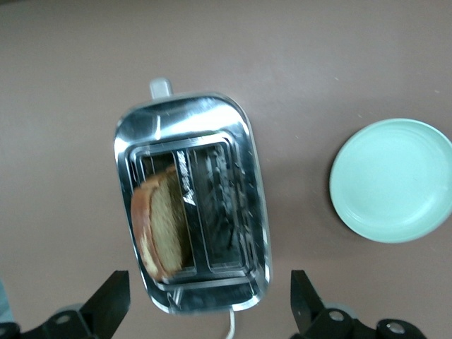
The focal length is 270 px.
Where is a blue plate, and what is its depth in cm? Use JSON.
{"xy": [391, 176], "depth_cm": 44.5}
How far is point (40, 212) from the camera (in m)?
0.512
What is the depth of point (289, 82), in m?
0.441
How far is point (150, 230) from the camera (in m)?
0.253
